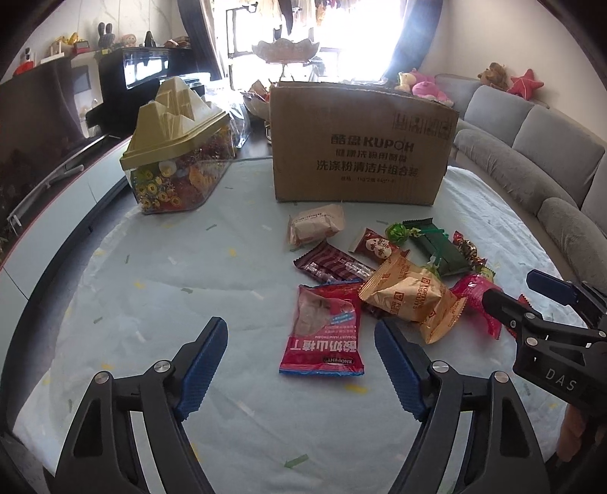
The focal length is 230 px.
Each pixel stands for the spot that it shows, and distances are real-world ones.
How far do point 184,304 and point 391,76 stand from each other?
9.432 ft

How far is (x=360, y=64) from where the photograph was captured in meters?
2.840

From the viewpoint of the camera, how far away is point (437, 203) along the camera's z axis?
0.307m

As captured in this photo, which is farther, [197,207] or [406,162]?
[197,207]

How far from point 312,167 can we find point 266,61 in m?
0.463

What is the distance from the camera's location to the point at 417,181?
0.270 metres

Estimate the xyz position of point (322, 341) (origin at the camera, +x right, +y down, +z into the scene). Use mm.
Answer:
(15, 56, 150)

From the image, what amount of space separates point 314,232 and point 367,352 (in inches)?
4.69

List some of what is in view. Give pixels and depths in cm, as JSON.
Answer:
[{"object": "pale cloth", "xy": [190, 274], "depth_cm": 21.2}, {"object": "cardboard box", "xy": [360, 144], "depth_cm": 23.8}, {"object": "orange biscuit bag", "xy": [410, 296], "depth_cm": 14.9}, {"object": "red hawthorn packet", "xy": [324, 331], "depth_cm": 15.6}, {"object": "gold mountain lid", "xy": [178, 152], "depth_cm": 23.2}]

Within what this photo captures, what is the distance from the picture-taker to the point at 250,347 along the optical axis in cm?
16.1

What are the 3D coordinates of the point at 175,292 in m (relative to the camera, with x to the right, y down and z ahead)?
(-0.118, 0.032, 0.195)

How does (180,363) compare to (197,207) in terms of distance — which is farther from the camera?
(197,207)

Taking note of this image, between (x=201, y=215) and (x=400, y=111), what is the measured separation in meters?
0.273

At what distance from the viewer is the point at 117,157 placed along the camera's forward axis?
94.9 centimetres

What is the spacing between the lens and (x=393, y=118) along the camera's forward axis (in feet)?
0.691

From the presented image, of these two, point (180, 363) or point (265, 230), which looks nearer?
point (180, 363)

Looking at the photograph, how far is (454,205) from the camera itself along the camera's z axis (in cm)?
30.8

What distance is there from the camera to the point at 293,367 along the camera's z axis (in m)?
0.146
